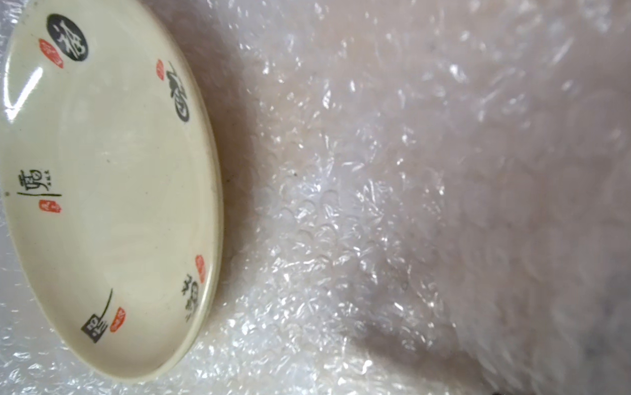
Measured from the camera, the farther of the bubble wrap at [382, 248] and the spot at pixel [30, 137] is the spot at pixel [30, 137].
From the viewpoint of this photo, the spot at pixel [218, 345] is 14.7 centimetres away.
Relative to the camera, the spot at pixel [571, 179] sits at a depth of 7.4 centimetres.
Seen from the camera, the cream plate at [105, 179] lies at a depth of 18.1 centimetres.
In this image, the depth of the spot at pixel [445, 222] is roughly 9.2 centimetres.
